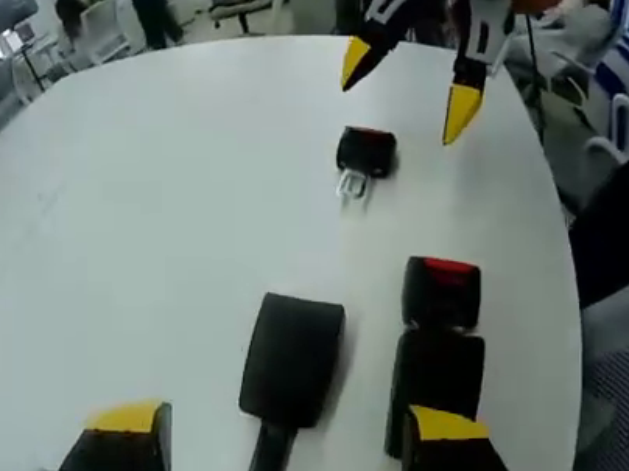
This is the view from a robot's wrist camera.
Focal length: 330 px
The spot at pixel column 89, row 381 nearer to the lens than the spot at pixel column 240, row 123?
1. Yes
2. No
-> 1
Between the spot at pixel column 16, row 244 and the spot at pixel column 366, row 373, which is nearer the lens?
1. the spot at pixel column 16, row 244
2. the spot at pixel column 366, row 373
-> 2
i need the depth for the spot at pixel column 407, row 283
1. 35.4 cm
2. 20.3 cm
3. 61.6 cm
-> 2
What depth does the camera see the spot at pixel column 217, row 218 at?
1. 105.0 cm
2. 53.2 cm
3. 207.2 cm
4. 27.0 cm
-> 4
